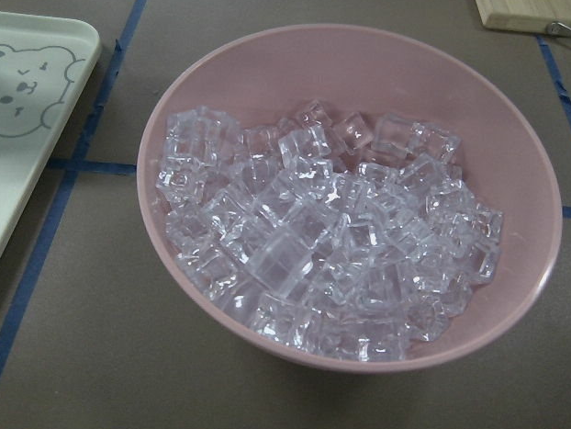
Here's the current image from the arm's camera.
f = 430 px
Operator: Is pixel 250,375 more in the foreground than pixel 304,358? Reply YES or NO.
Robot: NO
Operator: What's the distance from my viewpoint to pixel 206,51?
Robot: roughly 38.4 centimeters
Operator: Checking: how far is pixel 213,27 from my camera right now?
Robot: roughly 40.2 centimeters
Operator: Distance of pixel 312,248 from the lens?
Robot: roughly 22.3 centimeters
